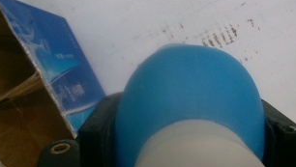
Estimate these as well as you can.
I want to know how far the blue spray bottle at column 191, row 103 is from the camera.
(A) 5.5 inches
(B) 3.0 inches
(B)
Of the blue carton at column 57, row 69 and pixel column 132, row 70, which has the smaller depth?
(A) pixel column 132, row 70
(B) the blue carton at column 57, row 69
(B)
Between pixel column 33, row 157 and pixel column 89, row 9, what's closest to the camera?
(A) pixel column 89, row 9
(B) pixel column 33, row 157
(B)
